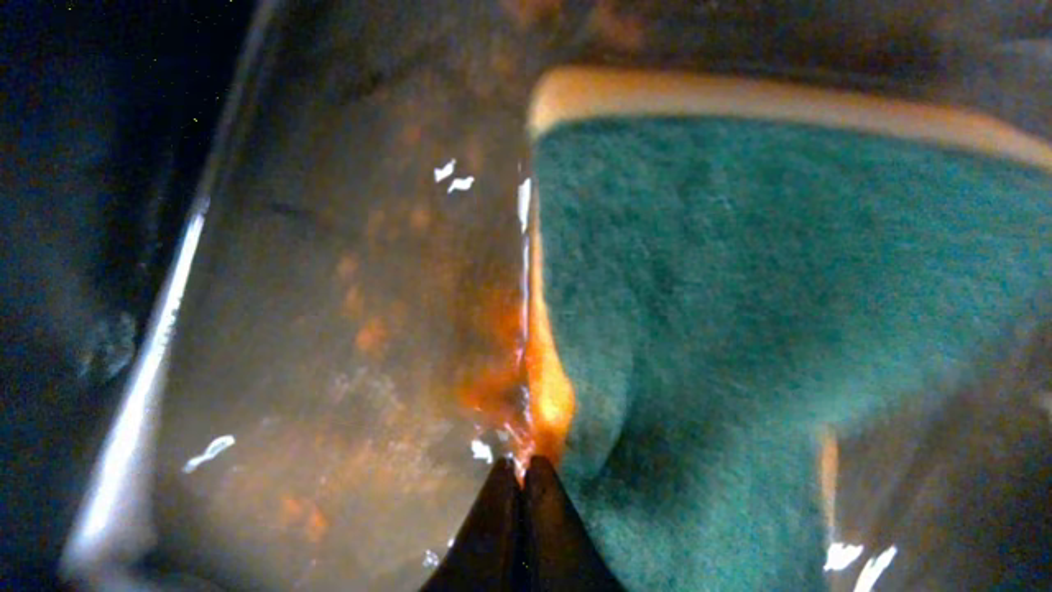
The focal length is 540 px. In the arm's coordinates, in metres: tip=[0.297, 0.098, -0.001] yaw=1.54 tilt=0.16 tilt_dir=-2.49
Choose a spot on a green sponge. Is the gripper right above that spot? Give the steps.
Green sponge: at (798, 268)
Going straight down, the gripper lands at: (531, 440)
Gap right in the picture ≈ 0.048 m
Gap up in the picture ≈ 0.036 m
Picture right, in the arm's axes = (cos(yaw), sin(yaw)) = (cos(1.54), sin(1.54)) = (0.031, 1.000)
Picture up, in the arm's axes = (-sin(yaw), cos(yaw)) = (-1.000, 0.031)
Move = gap right × picture right + gap up × picture up = 0.048 × (0.031, 1.000) + 0.036 × (-1.000, 0.031) = (-0.035, 0.049) m
Goal = tip + move = (0.297, 0.098) + (-0.035, 0.049) = (0.262, 0.147) m
Distance to move = √((-0.035)² + 0.049²) = 0.060 m
Lined up (within 0.02 m)? 0.060 ≥ 0.02, so no
